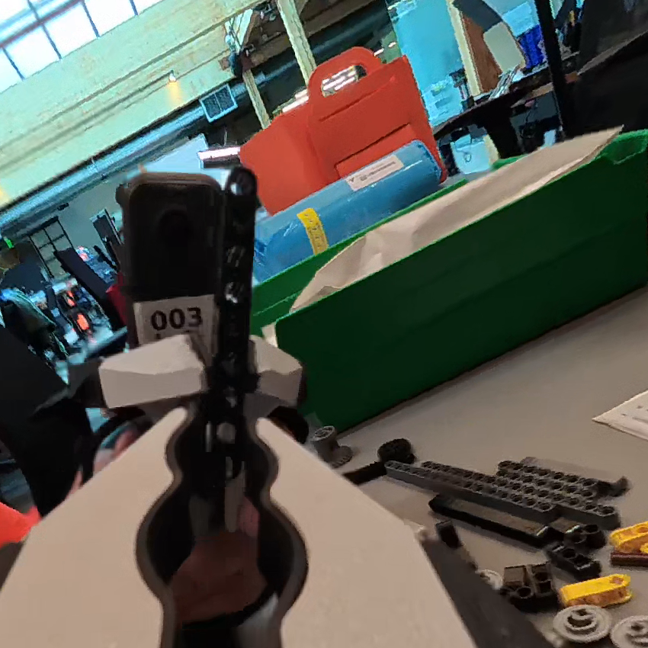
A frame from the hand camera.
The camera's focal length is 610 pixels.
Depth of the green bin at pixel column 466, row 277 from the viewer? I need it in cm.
47.4 centimeters
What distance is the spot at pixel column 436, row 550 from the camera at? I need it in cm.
9.1 centimeters
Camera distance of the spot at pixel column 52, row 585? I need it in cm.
7.5 centimeters
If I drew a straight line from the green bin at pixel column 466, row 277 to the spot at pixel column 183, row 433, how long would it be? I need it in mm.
378 millimeters
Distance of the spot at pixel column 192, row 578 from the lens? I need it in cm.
21.6 centimeters
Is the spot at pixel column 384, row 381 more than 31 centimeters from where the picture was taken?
yes
